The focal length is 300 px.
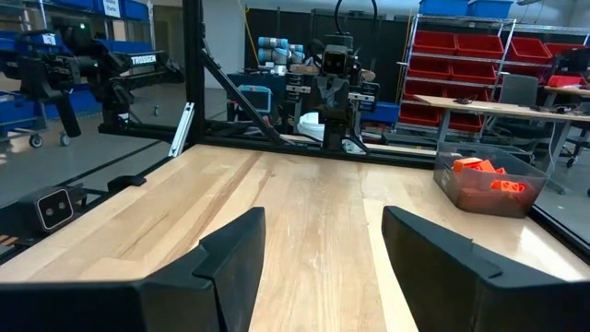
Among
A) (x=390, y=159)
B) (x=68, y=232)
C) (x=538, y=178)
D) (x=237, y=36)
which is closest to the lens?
(x=68, y=232)

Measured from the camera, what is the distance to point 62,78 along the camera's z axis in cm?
54.0

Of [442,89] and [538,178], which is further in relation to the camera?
[442,89]

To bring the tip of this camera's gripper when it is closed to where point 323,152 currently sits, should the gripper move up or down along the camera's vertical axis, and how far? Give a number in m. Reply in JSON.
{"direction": "up", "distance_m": 0.056}

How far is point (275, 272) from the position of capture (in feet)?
1.15

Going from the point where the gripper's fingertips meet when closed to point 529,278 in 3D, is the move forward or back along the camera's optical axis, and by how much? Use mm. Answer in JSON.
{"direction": "back", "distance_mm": 50}

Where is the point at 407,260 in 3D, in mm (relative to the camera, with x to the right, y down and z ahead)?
(32, 27, 85)

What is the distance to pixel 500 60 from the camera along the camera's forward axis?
3576mm

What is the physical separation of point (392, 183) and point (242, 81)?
7.114 feet

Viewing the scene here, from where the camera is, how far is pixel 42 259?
1.100 feet

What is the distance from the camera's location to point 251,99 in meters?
2.59

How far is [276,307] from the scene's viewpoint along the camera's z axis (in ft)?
0.99

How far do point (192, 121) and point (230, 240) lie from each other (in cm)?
75.0

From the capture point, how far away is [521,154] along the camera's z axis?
223.0 centimetres

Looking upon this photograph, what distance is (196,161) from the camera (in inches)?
26.44

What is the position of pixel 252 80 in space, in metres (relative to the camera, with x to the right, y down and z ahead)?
(-0.386, -0.741, 2.540)

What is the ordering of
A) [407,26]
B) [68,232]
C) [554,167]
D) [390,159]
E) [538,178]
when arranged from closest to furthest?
[68,232]
[538,178]
[390,159]
[554,167]
[407,26]

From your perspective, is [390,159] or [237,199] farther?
[390,159]

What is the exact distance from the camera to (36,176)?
225.9cm

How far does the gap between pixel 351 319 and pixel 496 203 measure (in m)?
0.39

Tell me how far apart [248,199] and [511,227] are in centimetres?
45.5

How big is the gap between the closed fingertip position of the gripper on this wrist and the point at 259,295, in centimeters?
24.3

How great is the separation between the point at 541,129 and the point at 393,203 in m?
3.79

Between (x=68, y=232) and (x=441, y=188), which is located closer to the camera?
(x=68, y=232)

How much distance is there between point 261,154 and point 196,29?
1.097 feet

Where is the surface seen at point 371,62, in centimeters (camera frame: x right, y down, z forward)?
(106.4, -149.4, 421.4)

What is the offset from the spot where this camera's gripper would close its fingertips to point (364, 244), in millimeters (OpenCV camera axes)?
(85, 91, 311)
